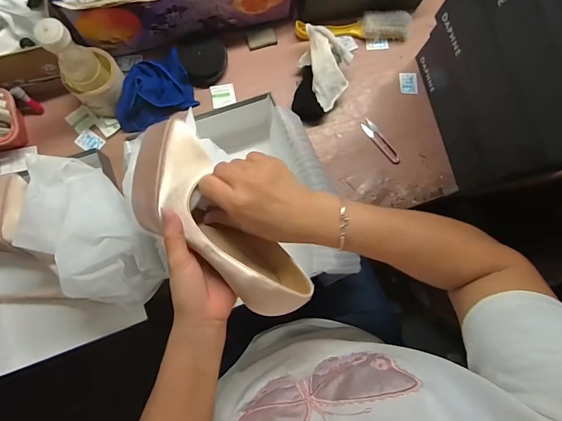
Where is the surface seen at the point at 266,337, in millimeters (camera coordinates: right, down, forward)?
(-23, 206, 545)

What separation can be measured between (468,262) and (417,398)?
13.8 cm

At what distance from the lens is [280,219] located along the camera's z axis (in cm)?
32.0

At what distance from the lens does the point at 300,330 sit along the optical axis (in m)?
0.529

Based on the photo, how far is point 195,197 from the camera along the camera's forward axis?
13.74 inches

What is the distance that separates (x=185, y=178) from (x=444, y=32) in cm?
50.1

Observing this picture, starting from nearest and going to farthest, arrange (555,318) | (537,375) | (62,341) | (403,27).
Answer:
1. (537,375)
2. (555,318)
3. (62,341)
4. (403,27)

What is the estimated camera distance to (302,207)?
32.2cm

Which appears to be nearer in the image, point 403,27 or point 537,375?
point 537,375

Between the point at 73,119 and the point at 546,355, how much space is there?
73.6 centimetres

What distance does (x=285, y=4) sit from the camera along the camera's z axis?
633 mm

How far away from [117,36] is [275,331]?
0.566 m

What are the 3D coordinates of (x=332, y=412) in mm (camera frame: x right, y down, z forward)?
(45, 175, 290)

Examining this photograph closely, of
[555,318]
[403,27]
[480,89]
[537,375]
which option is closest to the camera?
[537,375]

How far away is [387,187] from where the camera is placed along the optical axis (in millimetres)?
630

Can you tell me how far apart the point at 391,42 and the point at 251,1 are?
0.292 meters

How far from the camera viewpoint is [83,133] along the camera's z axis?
61.3 cm

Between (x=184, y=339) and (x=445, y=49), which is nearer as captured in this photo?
(x=184, y=339)

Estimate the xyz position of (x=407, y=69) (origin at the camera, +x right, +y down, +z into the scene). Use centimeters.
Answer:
(25.6, -28.5, 68.2)

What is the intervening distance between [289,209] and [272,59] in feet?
1.509

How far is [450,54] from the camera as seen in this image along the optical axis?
55.4 centimetres

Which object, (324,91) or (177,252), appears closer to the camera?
(177,252)

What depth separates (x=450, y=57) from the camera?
0.559 m
